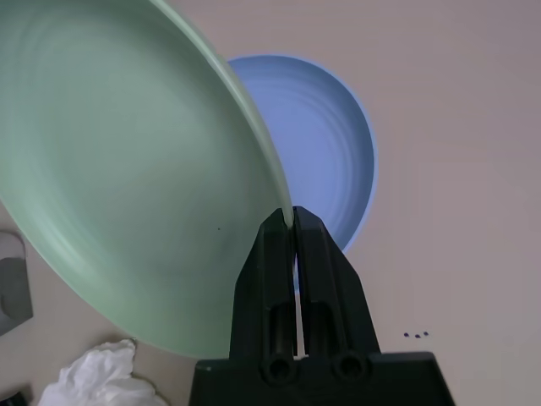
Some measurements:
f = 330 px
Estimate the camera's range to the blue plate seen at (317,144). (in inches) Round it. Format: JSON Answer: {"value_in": 9}
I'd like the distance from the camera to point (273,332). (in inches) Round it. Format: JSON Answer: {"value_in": 3}
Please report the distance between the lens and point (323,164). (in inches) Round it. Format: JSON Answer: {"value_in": 9}
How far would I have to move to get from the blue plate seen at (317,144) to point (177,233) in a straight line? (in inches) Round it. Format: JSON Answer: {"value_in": 5}
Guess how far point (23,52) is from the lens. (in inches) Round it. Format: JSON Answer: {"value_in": 5}
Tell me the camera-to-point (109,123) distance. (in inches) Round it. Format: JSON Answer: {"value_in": 6}
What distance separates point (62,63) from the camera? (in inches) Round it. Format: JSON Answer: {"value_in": 5}
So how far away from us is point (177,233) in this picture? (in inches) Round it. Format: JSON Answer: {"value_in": 6}
